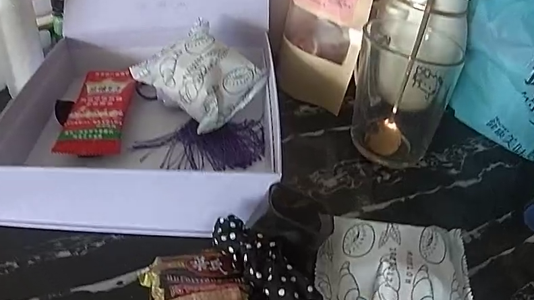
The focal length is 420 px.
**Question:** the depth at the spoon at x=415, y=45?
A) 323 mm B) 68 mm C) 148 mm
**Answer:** A) 323 mm

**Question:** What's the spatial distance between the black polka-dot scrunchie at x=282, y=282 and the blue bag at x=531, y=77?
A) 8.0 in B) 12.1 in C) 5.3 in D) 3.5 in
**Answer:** B) 12.1 in

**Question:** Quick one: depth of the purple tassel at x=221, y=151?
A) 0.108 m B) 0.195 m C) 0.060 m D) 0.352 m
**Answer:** D) 0.352 m

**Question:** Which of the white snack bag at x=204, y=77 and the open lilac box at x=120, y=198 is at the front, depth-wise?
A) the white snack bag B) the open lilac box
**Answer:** B) the open lilac box

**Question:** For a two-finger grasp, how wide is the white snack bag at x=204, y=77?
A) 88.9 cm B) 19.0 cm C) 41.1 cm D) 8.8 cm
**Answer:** D) 8.8 cm

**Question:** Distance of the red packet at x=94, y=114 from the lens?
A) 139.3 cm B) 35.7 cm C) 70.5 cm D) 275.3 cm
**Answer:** B) 35.7 cm

